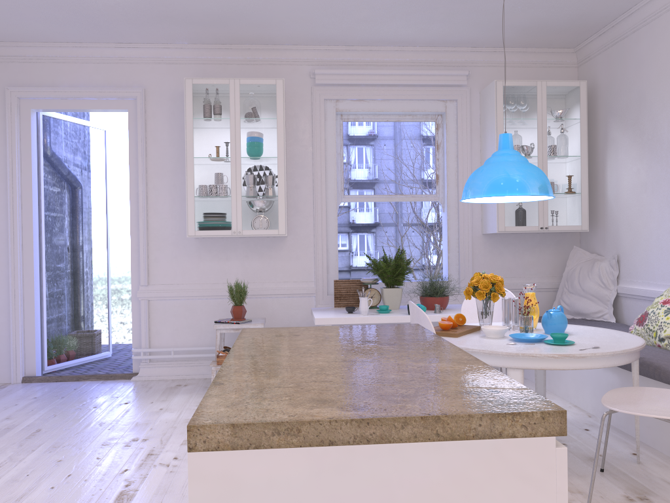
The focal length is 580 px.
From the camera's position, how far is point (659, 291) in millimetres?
4256

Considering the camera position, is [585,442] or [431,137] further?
[431,137]

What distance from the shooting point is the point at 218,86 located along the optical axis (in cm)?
478

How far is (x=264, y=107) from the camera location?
15.8ft

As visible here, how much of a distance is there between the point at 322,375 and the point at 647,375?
258 centimetres

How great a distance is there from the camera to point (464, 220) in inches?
211

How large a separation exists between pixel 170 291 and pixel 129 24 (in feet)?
7.31

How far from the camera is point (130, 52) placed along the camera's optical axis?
509 cm

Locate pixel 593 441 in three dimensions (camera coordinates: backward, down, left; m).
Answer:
(-3.32, 1.09, -1.48)

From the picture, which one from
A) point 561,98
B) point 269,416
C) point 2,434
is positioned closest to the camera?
point 269,416

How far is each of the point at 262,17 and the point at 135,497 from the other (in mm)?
3499

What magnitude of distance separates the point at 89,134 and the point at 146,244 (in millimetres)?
1603

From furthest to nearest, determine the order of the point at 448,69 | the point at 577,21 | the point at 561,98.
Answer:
the point at 448,69, the point at 561,98, the point at 577,21

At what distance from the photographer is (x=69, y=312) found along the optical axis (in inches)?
220

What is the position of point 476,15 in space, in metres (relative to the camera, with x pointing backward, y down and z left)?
(-4.55, -1.85, -1.10)

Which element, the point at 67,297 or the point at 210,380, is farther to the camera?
the point at 67,297

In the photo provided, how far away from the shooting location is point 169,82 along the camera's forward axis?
5.14m

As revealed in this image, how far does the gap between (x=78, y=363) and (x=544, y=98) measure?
16.4ft

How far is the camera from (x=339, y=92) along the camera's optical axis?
17.2 ft

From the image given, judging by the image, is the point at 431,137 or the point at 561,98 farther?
the point at 431,137

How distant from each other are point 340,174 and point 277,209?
86 cm

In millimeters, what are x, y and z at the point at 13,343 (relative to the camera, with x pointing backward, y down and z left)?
(-5012, 794, 2778)

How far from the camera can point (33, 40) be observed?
4926 mm
